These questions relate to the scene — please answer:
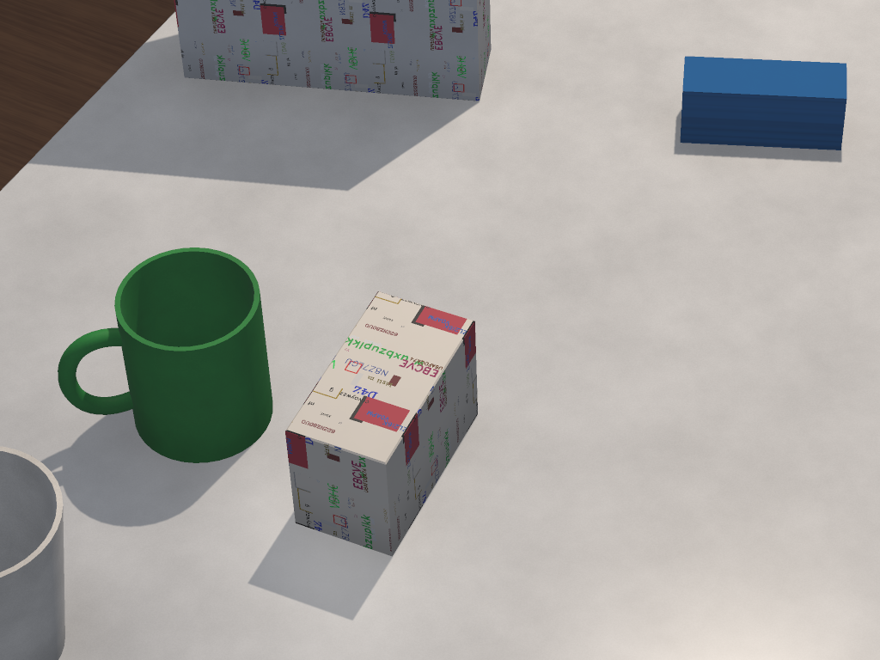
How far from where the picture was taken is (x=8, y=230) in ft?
5.029

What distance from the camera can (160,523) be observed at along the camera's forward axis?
137.1cm

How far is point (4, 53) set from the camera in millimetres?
2723

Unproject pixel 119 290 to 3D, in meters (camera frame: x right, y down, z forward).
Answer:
(-0.171, -0.021, 1.368)

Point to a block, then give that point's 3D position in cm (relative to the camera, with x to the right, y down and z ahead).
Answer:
(763, 102), at (19.5, -13.7, 153.8)

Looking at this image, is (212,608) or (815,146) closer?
(212,608)

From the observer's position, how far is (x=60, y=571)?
1.264 meters

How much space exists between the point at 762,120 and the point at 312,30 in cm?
28.2

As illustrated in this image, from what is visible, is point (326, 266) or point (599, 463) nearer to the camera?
point (599, 463)

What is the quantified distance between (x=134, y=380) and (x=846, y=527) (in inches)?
15.28

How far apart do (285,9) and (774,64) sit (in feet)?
0.988

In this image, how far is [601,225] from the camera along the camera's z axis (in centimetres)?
152.0

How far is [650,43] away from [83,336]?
464 mm

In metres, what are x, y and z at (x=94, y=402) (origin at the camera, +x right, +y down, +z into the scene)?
(-0.188, 0.040, 1.393)

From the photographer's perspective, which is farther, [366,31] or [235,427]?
[366,31]

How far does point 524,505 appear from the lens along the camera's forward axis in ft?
4.500

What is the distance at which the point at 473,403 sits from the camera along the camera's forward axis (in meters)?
1.405

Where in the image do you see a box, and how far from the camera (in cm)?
[383, 423], 131.4 cm

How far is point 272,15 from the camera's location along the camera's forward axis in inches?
62.03
